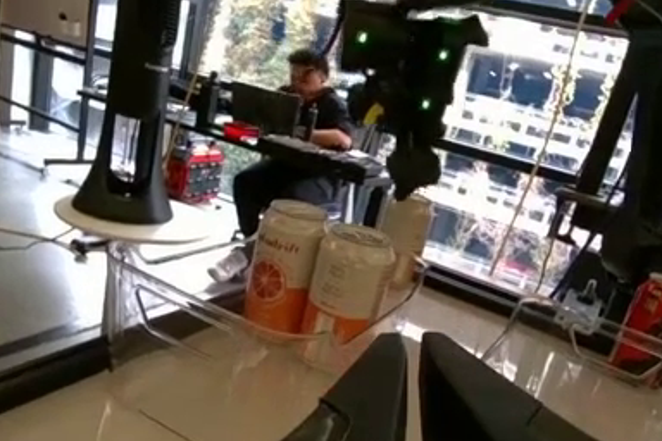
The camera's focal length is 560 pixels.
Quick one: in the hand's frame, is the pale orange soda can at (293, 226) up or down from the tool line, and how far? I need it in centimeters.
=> You'd move 7.7 centimeters down.
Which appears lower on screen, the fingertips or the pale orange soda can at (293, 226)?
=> In the photo, the fingertips appear lower than the pale orange soda can at (293, 226).
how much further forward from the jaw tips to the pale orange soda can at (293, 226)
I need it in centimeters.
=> Around 35.1 centimeters to go.
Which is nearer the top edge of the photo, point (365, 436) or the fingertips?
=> The fingertips are closer to the top edge than point (365, 436).
